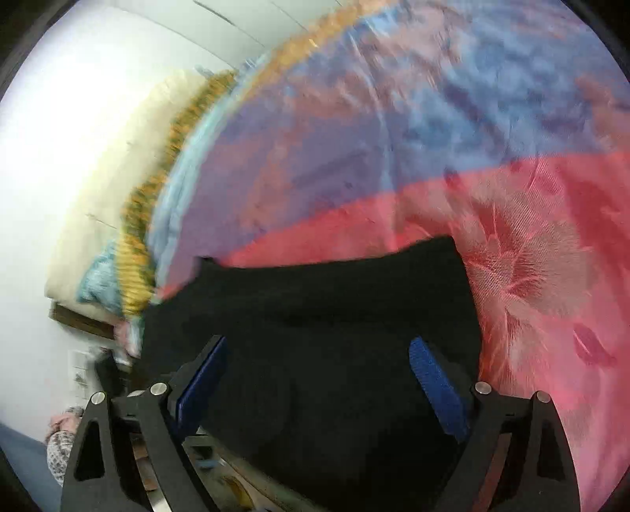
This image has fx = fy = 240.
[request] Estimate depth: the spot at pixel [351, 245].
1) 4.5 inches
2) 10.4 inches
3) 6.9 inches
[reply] 3
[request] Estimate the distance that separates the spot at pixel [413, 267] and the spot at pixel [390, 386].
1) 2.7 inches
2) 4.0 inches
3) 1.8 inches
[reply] 1
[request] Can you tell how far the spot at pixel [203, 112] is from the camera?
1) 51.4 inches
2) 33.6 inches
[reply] 2
